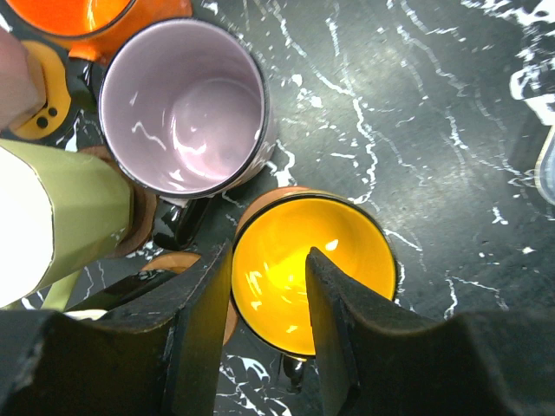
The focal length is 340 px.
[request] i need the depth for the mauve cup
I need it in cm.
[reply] 25.5 centimeters
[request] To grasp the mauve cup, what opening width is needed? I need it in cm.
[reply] 8.4 centimeters
